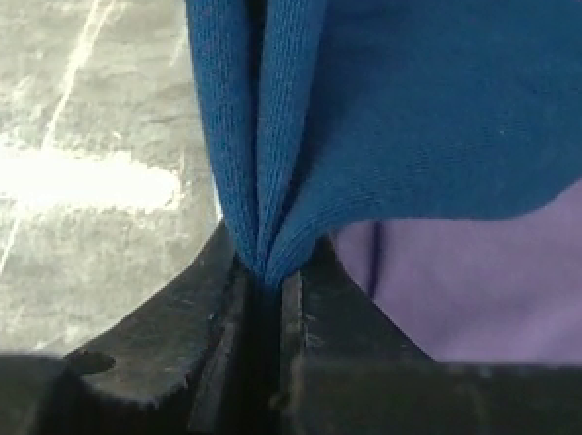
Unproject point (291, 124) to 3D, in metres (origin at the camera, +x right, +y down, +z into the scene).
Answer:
(0.000, -0.014, 0.114)

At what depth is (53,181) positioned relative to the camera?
1.140 ft

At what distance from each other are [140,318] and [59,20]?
0.938ft

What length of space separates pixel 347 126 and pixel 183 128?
22.6 centimetres

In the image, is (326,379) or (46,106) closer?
(326,379)

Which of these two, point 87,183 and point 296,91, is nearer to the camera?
point 296,91

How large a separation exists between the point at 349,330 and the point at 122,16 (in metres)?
0.287

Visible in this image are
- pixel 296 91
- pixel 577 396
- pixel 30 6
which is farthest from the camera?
pixel 30 6

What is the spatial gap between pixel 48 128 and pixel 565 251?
22.8cm

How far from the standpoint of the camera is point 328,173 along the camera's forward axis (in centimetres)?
11.7

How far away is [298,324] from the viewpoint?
8.9 centimetres

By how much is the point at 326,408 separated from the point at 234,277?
0.072 metres

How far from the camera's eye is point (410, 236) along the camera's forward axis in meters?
0.310

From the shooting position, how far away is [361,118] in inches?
4.95

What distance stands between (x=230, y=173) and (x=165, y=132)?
23.4cm

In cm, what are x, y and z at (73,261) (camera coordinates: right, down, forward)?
(-9.7, 1.9, 34.8)

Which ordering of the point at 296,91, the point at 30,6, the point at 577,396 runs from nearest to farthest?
1. the point at 577,396
2. the point at 296,91
3. the point at 30,6

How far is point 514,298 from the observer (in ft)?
1.002

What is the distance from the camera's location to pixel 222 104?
115 mm

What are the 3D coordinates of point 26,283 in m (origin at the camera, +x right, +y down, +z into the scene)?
(-0.118, 0.029, 0.351)

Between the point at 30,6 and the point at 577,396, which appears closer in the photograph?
the point at 577,396

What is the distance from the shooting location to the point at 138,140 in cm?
34.3

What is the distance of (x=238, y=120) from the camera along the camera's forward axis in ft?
0.377
